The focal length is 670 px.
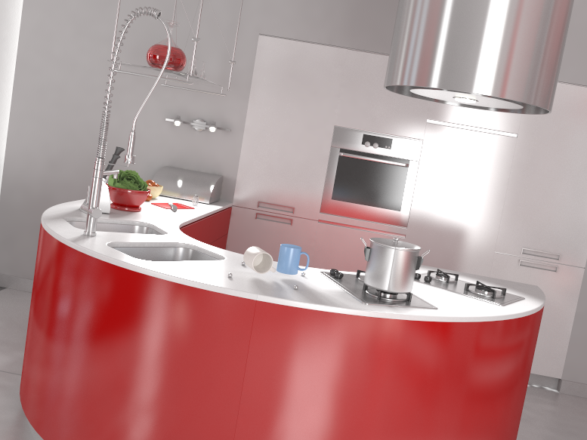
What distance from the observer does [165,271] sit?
7.54 ft

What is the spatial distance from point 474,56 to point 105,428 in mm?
1826

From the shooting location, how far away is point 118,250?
267cm

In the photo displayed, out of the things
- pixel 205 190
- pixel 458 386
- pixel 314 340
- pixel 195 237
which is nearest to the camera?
pixel 314 340

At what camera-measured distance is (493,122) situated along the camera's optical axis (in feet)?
14.3

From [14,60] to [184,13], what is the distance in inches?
53.7

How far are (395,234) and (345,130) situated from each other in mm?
776

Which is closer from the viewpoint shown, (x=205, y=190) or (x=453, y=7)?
(x=453, y=7)

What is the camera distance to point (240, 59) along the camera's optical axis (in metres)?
4.50

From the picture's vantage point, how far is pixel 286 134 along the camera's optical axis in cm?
452

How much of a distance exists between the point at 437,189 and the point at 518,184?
534mm

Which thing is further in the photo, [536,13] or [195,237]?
[195,237]

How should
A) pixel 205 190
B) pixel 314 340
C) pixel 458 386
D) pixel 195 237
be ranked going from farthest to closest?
pixel 205 190, pixel 195 237, pixel 458 386, pixel 314 340

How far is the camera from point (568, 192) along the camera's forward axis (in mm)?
4342

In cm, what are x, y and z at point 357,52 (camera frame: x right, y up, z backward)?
(43, 111, -440)

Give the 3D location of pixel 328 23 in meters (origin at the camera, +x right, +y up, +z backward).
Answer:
(0.23, 1.30, -4.41)

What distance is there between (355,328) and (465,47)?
1.03 meters

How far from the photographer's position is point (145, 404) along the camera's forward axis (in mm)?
2318

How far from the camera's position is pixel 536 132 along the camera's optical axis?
4326 millimetres

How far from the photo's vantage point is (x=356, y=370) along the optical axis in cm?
223

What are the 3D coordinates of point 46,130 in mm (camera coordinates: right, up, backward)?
(-1716, 621, -4710)

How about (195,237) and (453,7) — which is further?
(195,237)

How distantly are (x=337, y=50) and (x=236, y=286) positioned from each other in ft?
8.54
